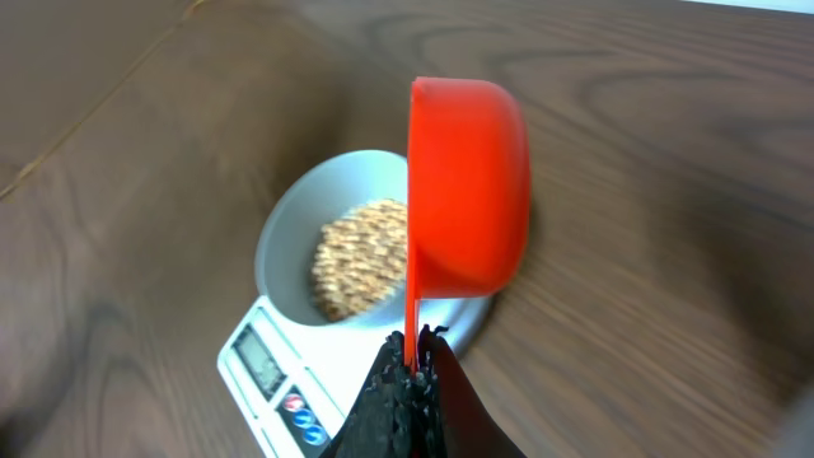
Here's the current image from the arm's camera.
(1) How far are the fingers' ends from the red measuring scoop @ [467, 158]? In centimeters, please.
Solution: about 5.3 cm
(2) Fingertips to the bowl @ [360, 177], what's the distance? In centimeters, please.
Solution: about 20.8 cm
